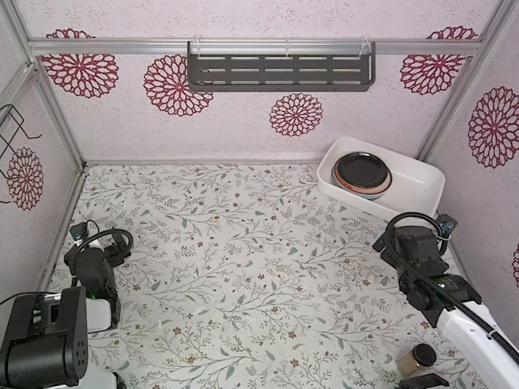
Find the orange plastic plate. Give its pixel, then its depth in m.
(388, 181), 1.119 m
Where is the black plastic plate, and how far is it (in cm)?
(361, 169), 113.9 cm
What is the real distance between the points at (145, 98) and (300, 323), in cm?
78.0
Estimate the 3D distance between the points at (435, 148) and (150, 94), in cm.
94.5
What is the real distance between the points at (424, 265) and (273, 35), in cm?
67.9
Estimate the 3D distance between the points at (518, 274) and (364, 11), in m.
0.745
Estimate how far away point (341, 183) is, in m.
1.113
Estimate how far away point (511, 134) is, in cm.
89.2
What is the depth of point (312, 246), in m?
1.032
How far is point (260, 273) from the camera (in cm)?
97.9
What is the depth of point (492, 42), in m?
0.934
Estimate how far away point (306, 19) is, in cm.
91.7
